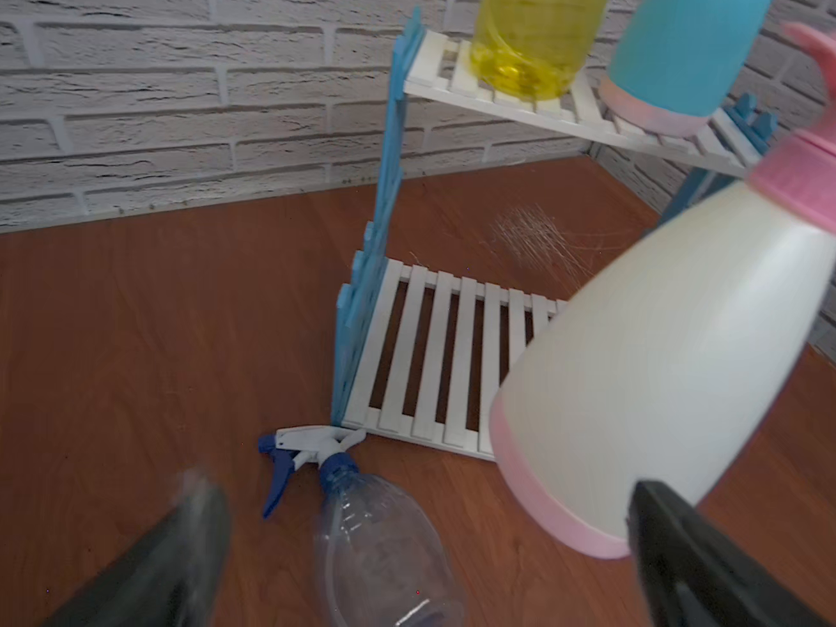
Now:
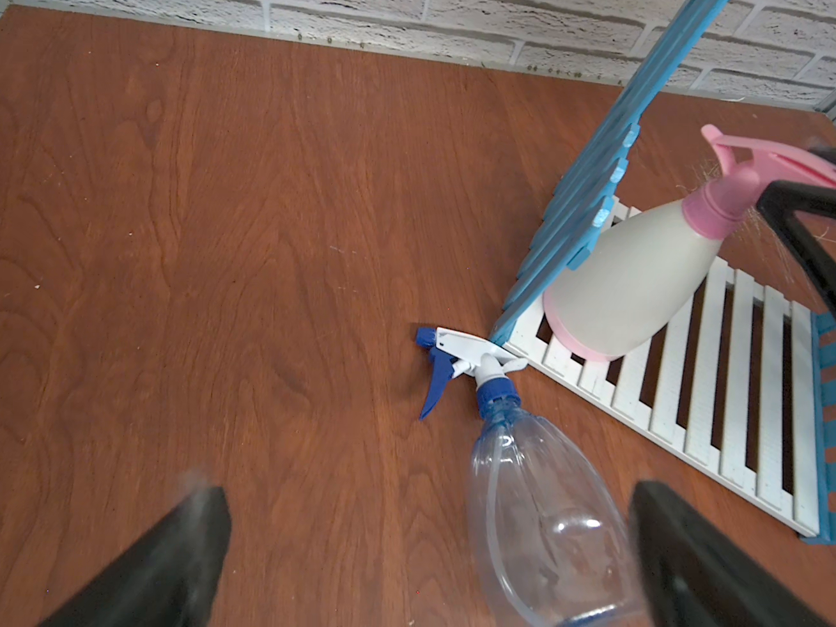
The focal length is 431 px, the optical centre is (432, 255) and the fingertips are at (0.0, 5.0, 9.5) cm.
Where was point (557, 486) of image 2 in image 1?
[397, 536]
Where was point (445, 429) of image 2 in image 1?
[299, 521]
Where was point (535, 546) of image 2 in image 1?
[386, 599]
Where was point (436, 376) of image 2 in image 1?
[277, 474]
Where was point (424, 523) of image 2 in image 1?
[288, 617]
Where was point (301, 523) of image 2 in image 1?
out of view
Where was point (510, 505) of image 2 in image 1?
[357, 569]
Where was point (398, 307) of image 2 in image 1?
[240, 425]
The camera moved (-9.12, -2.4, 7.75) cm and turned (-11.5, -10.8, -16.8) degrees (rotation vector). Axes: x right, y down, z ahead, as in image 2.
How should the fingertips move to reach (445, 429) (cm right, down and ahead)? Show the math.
Match in image 1: (299, 521)
Lens distortion: small
Without the rotation = (299, 521) rotated by (11.5, 10.8, 16.8) degrees = (341, 374)
Disparity in x = 341 − 445 = -104 px
Pixels from centre = 341 − 432 = -91 px
Depth = (focal length × move right − pixels from centre × move ahead) ÷ disparity = (431 × (-9.12) − (-91) × 7.75) ÷ (-104) = (-3930.72 − (-705.25)) ÷ (-104) = -3225.47 ÷ (-104) = 31.0 cm
Right of the camera ≈ 0.9 cm
Down from the camera ≈ 11.7 cm
Offset = (right, down, depth) − fingertips = (0.9, 11.7, 31.0) − (0.0, 5.0, 9.5) = (0.9, 6.7, 21.5) cm
Would the fingertips close on that exact spot? no
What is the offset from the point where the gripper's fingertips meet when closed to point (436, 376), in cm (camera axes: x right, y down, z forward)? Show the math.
Match in image 1: (277, 474)
Lens distortion: small
Without the rotation = (277, 474) rotated by (11.5, 10.8, 16.8) degrees = (333, 331)
Disparity in x = 333 − 436 = -103 px
Pixels from centre = 333 − 432 = -99 px
Depth = (focal length × move right − pixels from centre × move ahead) ÷ disparity = (431 × (-9.12) − (-99) × 7.75) ÷ (-103) = (-3930.72 − (-767.25)) ÷ (-103) = -3163.47 ÷ (-103) = 30.7 cm
Right of the camera ≈ 0.3 cm
Down from the camera ≈ 8.1 cm
Offset = (right, down, depth) − fingertips = (0.3, 8.1, 30.7) − (0.0, 5.0, 9.5) = (0.3, 3.1, 21.2) cm
Would the fingertips close on that exact spot? no
